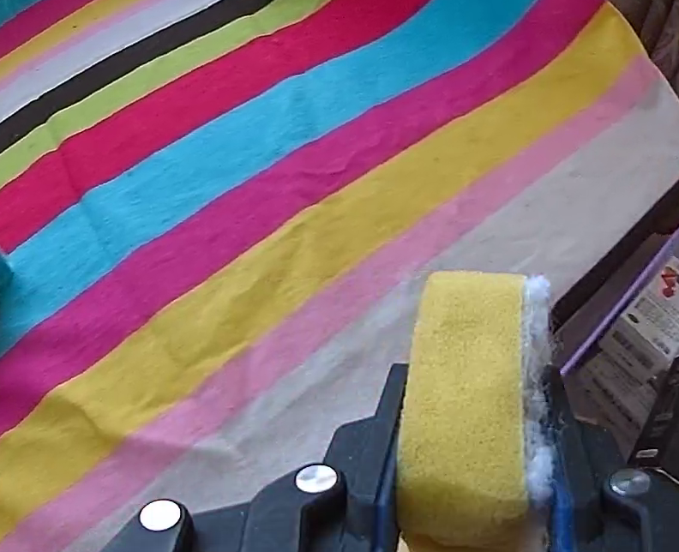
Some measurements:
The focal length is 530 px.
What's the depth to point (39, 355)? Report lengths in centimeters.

24.9 centimeters

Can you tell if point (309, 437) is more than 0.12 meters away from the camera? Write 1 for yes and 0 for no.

1

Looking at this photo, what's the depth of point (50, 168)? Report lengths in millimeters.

325 millimeters

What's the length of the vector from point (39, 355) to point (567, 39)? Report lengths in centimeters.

39.0 centimeters

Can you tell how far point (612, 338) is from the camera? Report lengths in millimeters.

276 millimeters

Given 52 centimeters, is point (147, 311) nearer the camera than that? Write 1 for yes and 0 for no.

1

